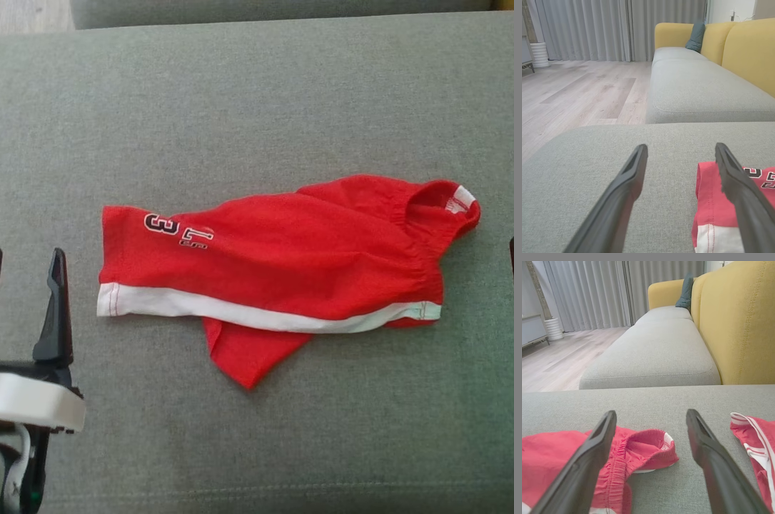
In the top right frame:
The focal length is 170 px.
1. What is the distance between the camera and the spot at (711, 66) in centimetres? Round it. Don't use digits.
one hundred seventeen centimetres
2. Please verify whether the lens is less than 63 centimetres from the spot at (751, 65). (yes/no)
no
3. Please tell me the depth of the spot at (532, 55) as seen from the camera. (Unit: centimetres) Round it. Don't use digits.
two hundred seventy-one centimetres
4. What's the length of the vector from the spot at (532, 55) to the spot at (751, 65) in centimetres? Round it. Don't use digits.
two hundred ninety-one centimetres
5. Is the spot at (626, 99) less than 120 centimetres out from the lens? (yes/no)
no
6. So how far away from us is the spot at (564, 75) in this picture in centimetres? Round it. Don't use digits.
two hundred fifty-seven centimetres
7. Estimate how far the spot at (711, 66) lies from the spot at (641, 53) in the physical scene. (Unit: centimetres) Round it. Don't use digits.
two hundred sixty-nine centimetres
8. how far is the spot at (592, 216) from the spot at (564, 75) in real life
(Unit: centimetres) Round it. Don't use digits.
two hundred eighty-three centimetres
